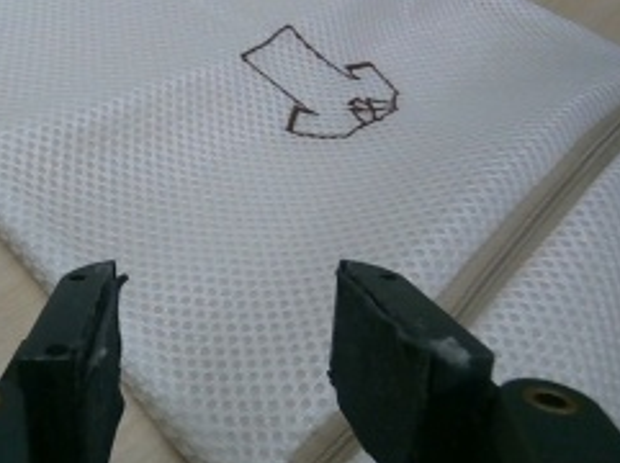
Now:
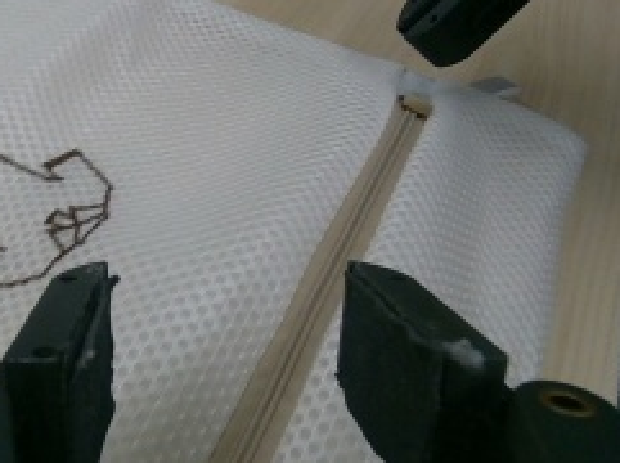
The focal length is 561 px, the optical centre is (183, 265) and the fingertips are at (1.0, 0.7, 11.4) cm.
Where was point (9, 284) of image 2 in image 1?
[320, 136]
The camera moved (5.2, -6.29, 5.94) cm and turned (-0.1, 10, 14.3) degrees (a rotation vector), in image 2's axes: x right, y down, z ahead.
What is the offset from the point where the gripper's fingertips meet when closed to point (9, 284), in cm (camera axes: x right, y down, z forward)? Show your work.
In image 1: (320, 136)
Lens distortion: small
Corrected for the turn = (320, 136) rotated by (0.1, -10, -14.3) degrees = (185, 121)
Disparity in x = 185 - 9 = 176 px
Pixels from centre = 185 - 183 = 2 px
Depth = (focal length × move right - pixels from centre × move ahead) / disparity = (561 × 5.2 - 2 × 5.94) / 176 = (2917.2 - 11.88) / 176 = 2905.32 / 176 = 16.5 cm
Right of the camera = (x - centre x) × depth / focal length = (9 - 183) × 16.5 / 561 = -5.1 cm
Down from the camera = (y - centre y) × depth / focal length = (284 - 265) × 16.5 / 561 = 0.6 cm
Offset = (right, down, depth) - fingertips = (-5.1, 0.6, 16.5) - (1.0, 0.7, 11.4) = (-6.1, -0.1, 5.1) cm
If I closed now, would that point be between the fingertips? no
